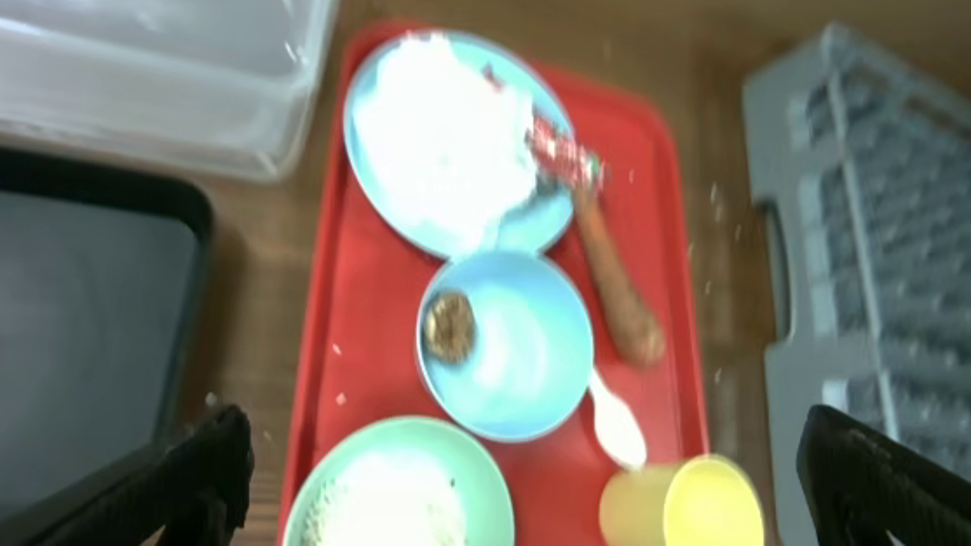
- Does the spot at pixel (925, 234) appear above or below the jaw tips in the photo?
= above
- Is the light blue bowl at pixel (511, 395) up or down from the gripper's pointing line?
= down
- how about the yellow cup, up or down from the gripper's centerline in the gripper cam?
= down
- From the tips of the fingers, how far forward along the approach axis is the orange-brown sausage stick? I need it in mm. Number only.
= 270
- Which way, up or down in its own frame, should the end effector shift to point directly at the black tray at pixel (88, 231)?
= down
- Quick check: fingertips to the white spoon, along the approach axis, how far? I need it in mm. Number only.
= 227
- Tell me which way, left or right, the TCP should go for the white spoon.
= right
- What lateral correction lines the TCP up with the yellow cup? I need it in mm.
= right: 95
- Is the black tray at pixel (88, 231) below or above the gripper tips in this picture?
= above
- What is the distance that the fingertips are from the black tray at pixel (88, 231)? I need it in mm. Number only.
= 321
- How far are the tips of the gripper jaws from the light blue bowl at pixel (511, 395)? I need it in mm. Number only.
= 293
